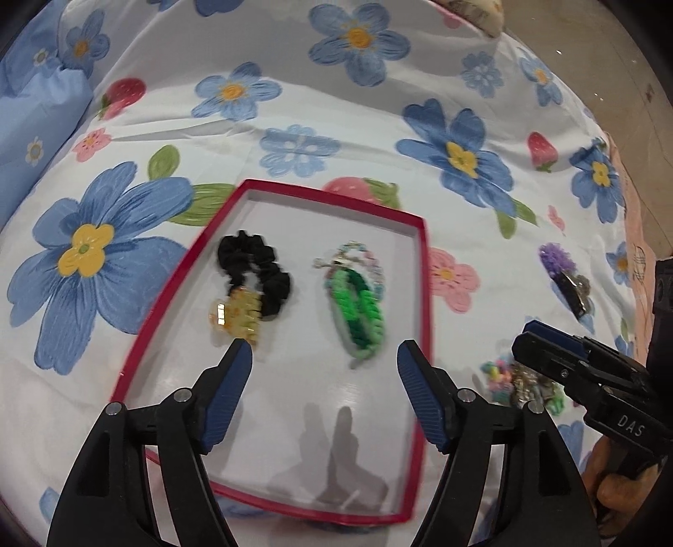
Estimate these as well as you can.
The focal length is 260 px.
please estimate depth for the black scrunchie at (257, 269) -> The z-distance from the camera to the black scrunchie at (257, 269) is 21.9cm.
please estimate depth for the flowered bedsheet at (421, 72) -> The z-distance from the camera to the flowered bedsheet at (421, 72) is 33.9cm.
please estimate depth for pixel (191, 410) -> The z-distance from the camera to pixel (191, 410) is 6.7cm.
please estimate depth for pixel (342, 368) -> The z-distance from the camera to pixel (342, 368) is 19.0cm.
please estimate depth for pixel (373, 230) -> The z-distance from the camera to pixel (373, 230) is 28.4cm.
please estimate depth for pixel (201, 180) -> The z-distance from the camera to pixel (201, 180) is 27.7cm.
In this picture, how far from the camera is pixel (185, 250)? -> Seen from the camera, pixel (185, 250) lies at a depth of 22.3cm.
